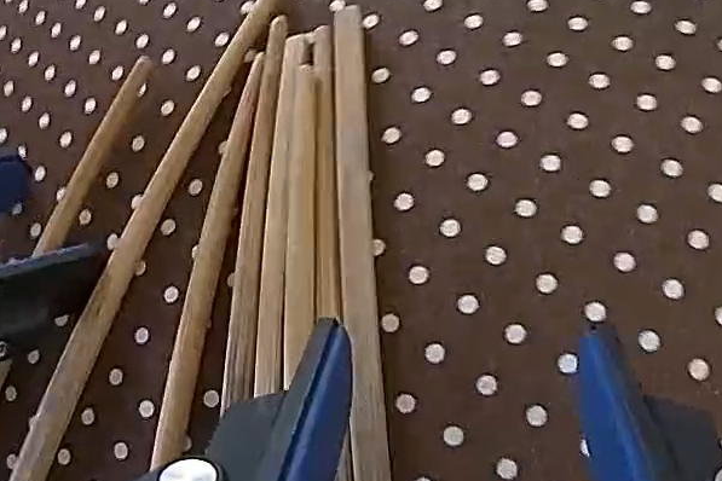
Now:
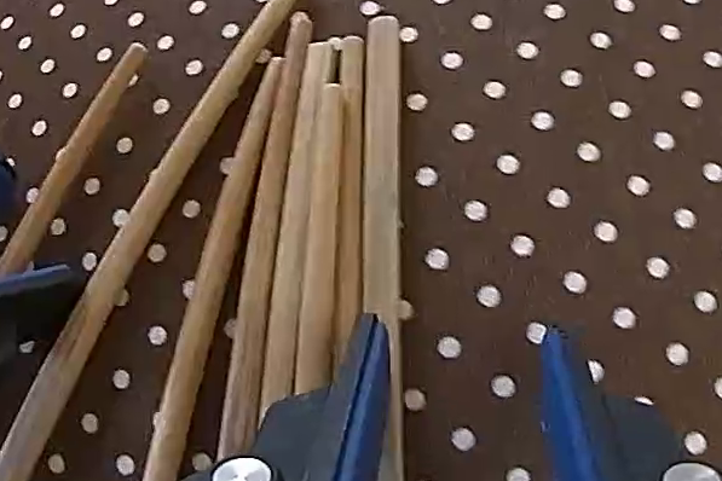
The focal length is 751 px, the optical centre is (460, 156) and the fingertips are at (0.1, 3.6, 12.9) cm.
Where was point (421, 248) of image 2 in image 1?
[390, 195]
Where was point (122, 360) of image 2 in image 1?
[142, 319]
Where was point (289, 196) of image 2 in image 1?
[273, 163]
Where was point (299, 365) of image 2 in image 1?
[287, 310]
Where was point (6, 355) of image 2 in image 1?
[42, 320]
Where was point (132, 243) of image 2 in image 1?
[146, 220]
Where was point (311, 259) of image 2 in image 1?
[293, 214]
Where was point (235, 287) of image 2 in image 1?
[232, 245]
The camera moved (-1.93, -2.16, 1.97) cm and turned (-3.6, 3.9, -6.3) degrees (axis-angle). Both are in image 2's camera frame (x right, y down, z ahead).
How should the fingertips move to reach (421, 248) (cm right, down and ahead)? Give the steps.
Same point in image 1: (390, 195)
Lens distortion: small
With the camera's turn undone = (390, 195) rotated by (3.6, -3.9, 6.3) degrees = (337, 137)
Shift in y = 137 - 248 = -111 px
Pixels from centre = 137 - 156 = -19 px
Depth = (focal length * move down - pixels from centre * move ahead) / shift = (751 * (-2.16) - (-19) * 1.97) / (-111) = (-1622.16 - (-37.43)) / (-111) = -1584.73 / (-111) = 14.3 cm
Right of the camera = (x - centre x) * depth / focal length = (421 - 460) * 14.3 / 751 = -0.7 cm
Down from the camera = (y - centre y) * depth / focal length = (248 - 156) * 14.3 / 751 = 1.8 cm
From the fingertips = (right, down, depth) - fingertips = (-0.7, 1.8, 14.3) - (0.1, 3.6, 12.9) = (-0.8, -1.8, 1.4) cm
If I closed now, would that point be between the fingertips? no
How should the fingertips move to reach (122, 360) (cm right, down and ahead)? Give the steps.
Same point in image 1: (142, 319)
Lens distortion: large, but it has little effect on this depth
With the camera's turn undone = (142, 319) rotated by (3.6, -3.9, 6.3) degrees = (70, 235)
Shift in y = 235 - 360 = -125 px
Pixels from centre = 235 - 156 = 79 px
Depth = (focal length * move down - pixels from centre * move ahead) / shift = (751 * (-2.16) - 79 * 1.97) / (-125) = (-1622.16 - 155.63) / (-125) = -1777.79 / (-125) = 14.2 cm
Right of the camera: about -7.1 cm
Down from the camera: about 4.3 cm
From the fingertips = (right, down, depth) - fingertips = (-7.1, 4.3, 14.2) - (0.1, 3.6, 12.9) = (-7.2, 0.7, 1.3) cm
If I closed now, would that point be between the fingertips? no
